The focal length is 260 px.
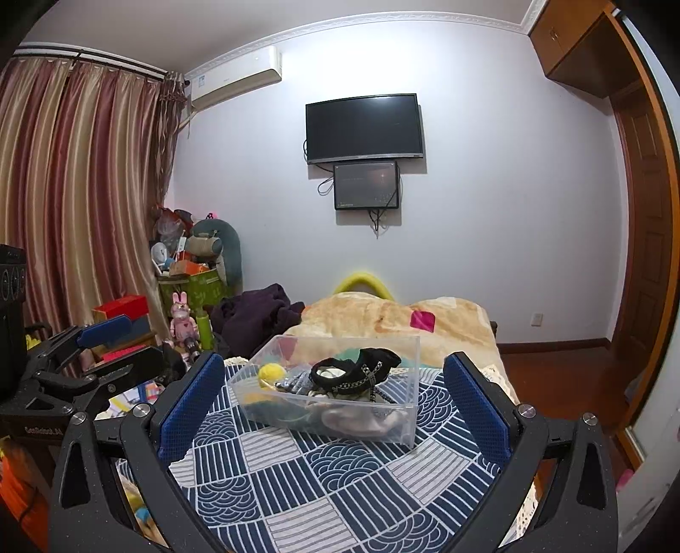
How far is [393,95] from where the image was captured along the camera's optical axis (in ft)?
4.26

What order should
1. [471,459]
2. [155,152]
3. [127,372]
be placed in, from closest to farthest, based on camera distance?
1. [127,372]
2. [471,459]
3. [155,152]

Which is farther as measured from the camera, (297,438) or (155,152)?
(155,152)

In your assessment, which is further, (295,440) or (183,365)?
(183,365)

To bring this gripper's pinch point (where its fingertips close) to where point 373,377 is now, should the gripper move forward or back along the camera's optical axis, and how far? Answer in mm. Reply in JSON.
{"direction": "forward", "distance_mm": 156}

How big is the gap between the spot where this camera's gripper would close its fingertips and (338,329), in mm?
748

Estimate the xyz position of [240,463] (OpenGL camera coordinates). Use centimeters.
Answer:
(-11.8, -23.2, -26.3)

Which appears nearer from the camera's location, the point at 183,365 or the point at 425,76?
the point at 183,365

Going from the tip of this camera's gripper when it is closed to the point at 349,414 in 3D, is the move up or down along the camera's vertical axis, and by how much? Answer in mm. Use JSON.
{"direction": "down", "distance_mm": 116}

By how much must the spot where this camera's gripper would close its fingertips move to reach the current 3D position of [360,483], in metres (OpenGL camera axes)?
(0.030, -0.183, -0.096)

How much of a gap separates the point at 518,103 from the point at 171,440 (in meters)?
2.10

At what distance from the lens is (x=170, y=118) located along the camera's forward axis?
165.6cm

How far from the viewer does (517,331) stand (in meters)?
1.49

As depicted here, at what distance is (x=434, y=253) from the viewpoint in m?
1.55

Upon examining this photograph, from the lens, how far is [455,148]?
1.35 m

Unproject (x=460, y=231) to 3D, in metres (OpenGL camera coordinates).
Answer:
(0.795, 0.317, -1.469)

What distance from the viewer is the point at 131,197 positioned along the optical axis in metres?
1.45

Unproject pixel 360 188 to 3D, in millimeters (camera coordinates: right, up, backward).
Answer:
(170, 563, -1505)

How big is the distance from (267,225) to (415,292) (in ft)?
3.68

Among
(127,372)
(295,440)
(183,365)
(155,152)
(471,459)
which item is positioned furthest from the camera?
(155,152)

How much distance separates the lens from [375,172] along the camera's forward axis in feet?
4.78

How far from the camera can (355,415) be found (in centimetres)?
27.7

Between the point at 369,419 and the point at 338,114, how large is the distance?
1.68 m

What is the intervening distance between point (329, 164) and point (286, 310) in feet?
3.63

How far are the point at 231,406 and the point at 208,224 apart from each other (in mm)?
1773

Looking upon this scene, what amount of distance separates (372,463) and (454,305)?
756mm

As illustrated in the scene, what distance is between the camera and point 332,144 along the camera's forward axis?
1.49 meters
